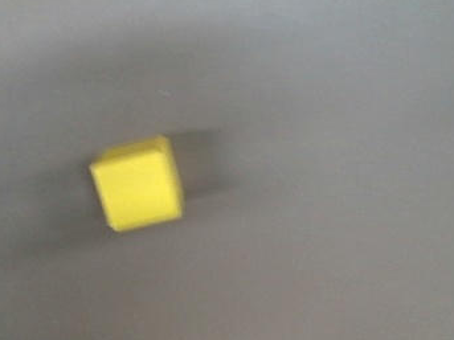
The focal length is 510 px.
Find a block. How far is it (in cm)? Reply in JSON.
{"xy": [135, 175], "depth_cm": 35.7}
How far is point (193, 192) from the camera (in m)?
0.40
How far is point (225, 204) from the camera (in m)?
0.41
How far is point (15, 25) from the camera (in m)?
0.36
